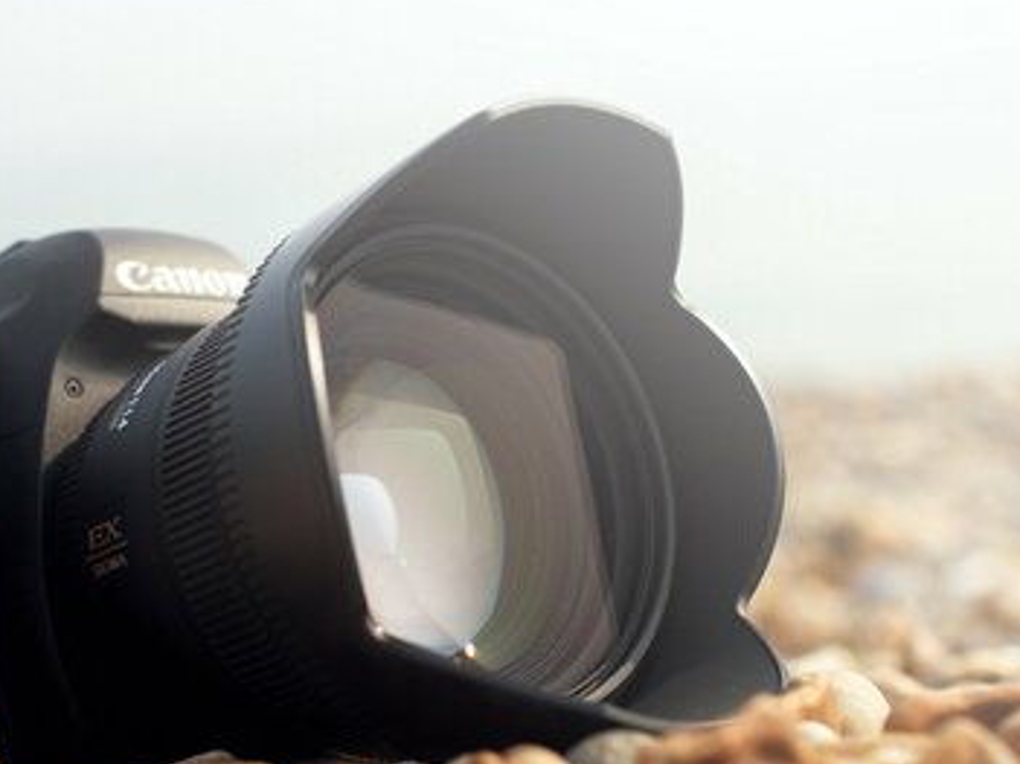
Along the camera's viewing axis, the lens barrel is 0.465 m out.
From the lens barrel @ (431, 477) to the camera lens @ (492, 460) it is 0.014 m.
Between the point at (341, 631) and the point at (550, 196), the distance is 0.095 m.
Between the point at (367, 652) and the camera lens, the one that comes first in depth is the point at (367, 652).
